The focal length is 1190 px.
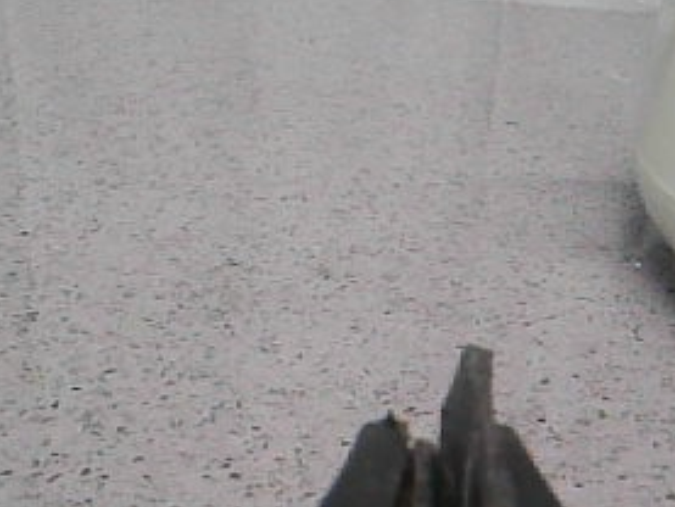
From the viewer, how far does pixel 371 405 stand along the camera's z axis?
0.299 m

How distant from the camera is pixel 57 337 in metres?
0.328

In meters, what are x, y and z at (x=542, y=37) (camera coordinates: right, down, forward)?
(0.117, -0.123, 0.673)

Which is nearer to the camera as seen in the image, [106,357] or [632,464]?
[632,464]

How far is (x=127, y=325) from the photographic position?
335mm

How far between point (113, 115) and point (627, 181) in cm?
21.3

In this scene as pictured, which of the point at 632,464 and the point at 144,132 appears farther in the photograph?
the point at 144,132

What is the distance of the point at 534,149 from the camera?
491mm

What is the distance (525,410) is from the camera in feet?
0.980

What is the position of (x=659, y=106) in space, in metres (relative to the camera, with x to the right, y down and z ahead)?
(0.100, -0.046, 0.363)

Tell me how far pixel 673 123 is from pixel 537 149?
0.142 m

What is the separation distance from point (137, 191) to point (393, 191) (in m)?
0.091

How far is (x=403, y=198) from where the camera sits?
1.419 ft

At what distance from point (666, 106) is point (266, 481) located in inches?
6.79

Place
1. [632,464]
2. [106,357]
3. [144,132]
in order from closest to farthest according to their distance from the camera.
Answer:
[632,464], [106,357], [144,132]

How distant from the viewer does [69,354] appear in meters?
0.320

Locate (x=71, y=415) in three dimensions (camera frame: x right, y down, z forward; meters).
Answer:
(-0.063, 0.038, 0.292)

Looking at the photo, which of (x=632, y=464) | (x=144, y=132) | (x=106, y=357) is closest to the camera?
(x=632, y=464)

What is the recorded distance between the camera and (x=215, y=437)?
0.935 feet

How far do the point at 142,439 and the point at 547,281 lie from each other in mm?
145

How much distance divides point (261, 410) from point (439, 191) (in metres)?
0.169

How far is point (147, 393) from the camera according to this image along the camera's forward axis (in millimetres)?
301
